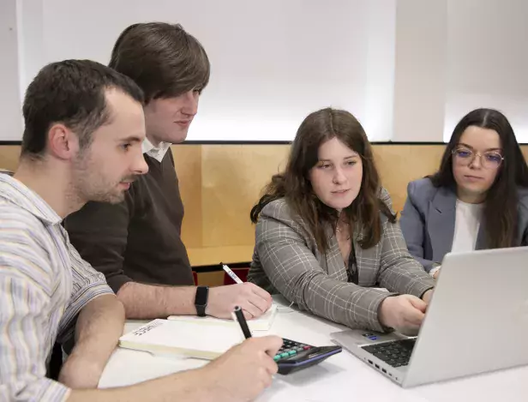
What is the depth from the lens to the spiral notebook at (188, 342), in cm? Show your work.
Edges: (126, 333), (237, 343)
Real size across the view ~ 23.2 cm
Size in pixels = sqrt((237 - 126)**2 + (343 - 333)**2) = 111 px
Focal length ~ 480 px
Distance = focal length * real size / size in pixels = 480 * 23.2 / 111 = 100.3 cm
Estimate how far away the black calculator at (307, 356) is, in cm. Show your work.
Edges: (282, 342), (341, 350)
Real size across the view ~ 10.8 cm
Size in pixels = sqrt((341 - 282)**2 + (350 - 342)**2) = 60 px
Distance = focal length * real size / size in pixels = 480 * 10.8 / 60 = 86.4 cm
